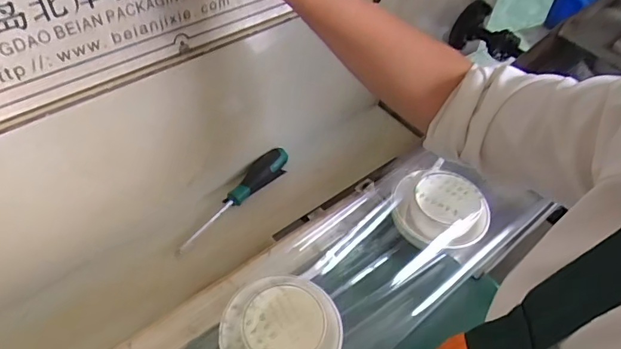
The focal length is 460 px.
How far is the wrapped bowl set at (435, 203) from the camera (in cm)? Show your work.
Opposite edges: (391, 213), (490, 213)
Physical size across the view: about 11.4 cm
Size in pixels = 490 - 391 = 99 px
Depth = focal length * physical size / size in pixels = 460 * 11.4 / 99 = 53.0 cm
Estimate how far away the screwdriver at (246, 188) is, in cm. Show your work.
Opposite edges: (179, 251), (284, 169)
Physical size across the view: about 18.2 cm
Size in pixels = sqrt((284 - 179)^2 + (251 - 169)^2) = 133 px
Depth = focal length * physical size / size in pixels = 460 * 18.2 / 133 = 62.9 cm
